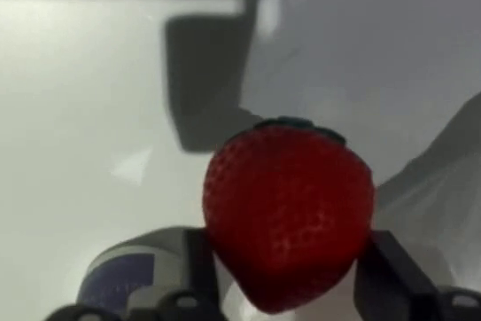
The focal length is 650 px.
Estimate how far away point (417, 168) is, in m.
0.213
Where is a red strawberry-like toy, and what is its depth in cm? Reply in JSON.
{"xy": [287, 184], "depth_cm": 15.1}
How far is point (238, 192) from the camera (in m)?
0.155
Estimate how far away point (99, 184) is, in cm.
21.8
